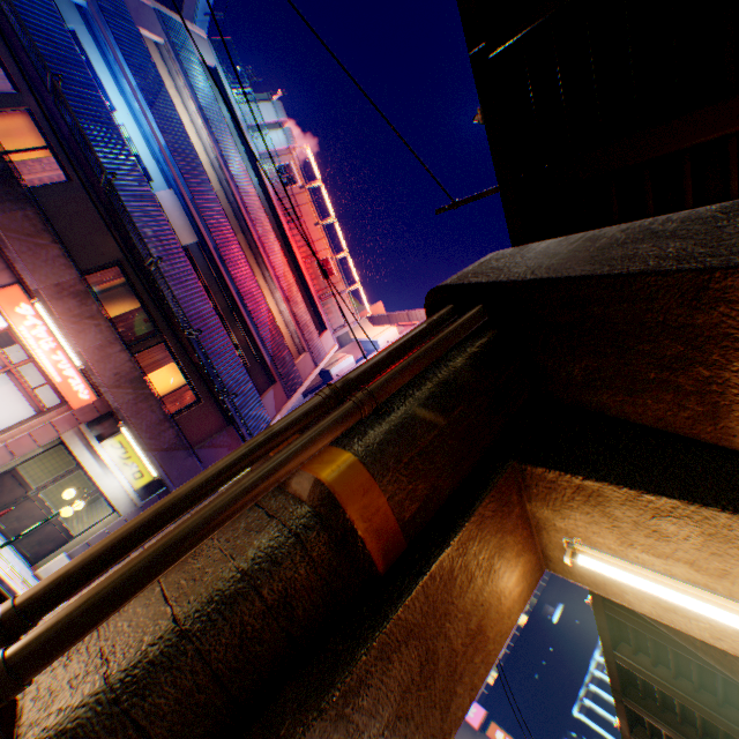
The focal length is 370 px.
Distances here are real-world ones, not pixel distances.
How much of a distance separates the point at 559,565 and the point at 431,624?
5.98ft

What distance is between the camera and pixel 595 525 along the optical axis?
325cm

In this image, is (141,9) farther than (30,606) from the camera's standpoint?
Yes

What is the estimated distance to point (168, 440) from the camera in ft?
42.3

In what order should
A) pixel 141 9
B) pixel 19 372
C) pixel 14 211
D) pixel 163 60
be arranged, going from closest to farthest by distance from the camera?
pixel 14 211, pixel 19 372, pixel 141 9, pixel 163 60

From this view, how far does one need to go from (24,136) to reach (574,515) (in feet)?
57.1

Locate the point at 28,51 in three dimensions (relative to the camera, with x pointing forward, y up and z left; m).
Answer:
(10.26, 8.83, 9.47)

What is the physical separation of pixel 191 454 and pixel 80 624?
1248 centimetres

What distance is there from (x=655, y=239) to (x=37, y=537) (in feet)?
54.9

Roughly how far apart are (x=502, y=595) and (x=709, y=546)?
1683 millimetres

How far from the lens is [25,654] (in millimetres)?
1899

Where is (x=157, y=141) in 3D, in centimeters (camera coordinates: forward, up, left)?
(1411, 871, 809)

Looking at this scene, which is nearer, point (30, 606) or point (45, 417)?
point (30, 606)

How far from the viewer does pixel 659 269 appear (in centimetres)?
268

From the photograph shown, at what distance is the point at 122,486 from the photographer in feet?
42.1

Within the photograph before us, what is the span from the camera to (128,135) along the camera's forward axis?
14523mm

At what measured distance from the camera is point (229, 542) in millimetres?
2686

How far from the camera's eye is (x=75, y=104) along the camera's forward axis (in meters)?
11.2

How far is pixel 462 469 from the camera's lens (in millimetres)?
3541

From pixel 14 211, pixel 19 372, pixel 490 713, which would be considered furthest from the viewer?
pixel 490 713

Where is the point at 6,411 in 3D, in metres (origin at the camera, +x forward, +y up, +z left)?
(13.41, -1.53, 13.18)

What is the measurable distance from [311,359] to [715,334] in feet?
64.0

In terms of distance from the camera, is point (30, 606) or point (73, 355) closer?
point (30, 606)
